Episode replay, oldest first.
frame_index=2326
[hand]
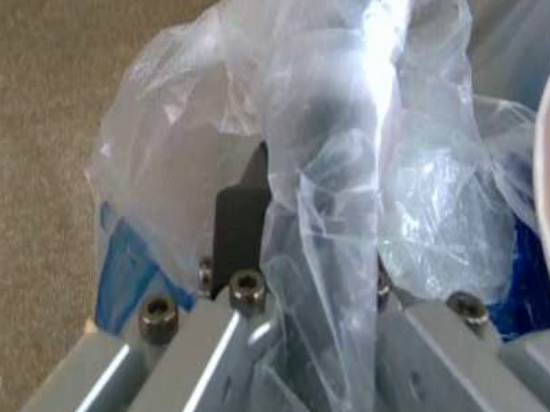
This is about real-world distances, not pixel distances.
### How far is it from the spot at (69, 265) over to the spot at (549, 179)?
0.429m

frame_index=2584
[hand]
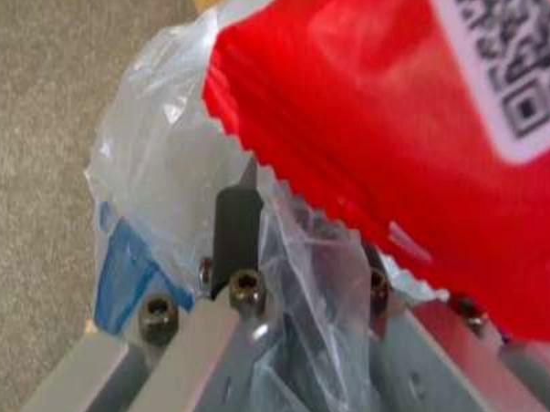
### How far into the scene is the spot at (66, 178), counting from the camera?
0.444m

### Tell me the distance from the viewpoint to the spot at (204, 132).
0.135m

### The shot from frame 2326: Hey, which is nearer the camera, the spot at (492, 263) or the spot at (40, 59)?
the spot at (492, 263)

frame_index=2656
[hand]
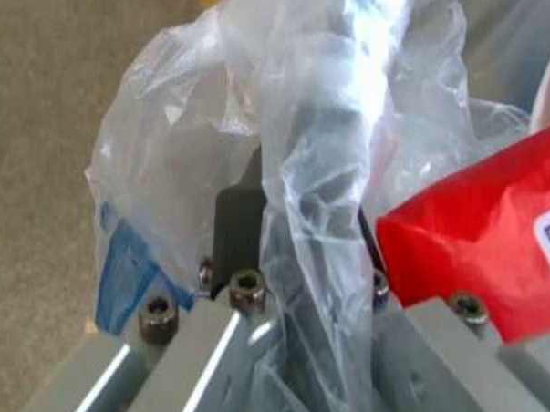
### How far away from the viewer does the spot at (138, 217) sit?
0.141m

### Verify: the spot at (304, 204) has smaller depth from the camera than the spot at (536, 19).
yes

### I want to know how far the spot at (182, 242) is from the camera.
0.137m

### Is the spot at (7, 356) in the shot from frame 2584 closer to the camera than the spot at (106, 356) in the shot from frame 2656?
no

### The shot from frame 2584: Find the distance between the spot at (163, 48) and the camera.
0.145m

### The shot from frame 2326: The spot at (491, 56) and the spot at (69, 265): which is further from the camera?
the spot at (69, 265)

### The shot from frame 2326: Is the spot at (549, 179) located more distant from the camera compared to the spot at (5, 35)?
no

